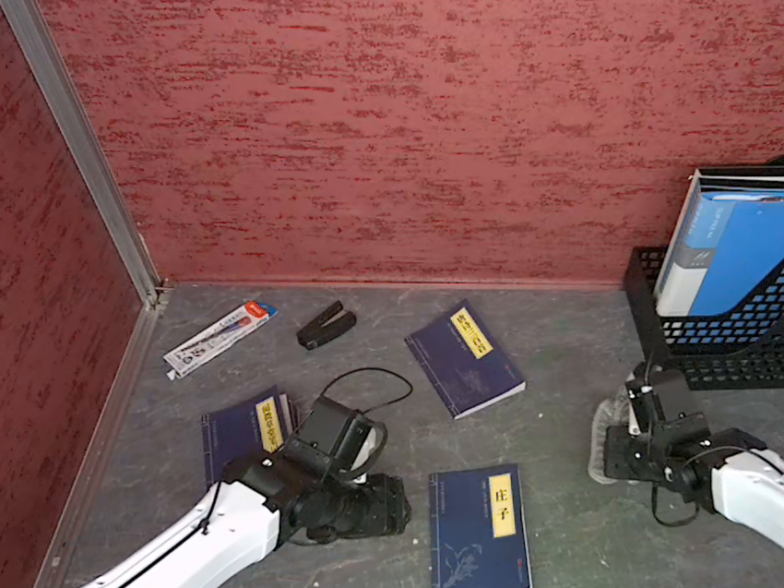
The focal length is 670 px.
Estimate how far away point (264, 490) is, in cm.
57.9
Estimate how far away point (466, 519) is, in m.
0.93
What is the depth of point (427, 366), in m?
1.11
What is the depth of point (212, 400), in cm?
107.9
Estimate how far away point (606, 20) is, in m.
0.88
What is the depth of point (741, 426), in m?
1.06
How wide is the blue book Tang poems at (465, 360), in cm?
12.9
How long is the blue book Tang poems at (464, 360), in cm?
18.8
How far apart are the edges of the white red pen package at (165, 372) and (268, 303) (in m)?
0.21
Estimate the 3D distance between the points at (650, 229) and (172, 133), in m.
0.80
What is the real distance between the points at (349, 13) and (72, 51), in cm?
39.5
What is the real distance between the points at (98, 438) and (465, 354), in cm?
61.4
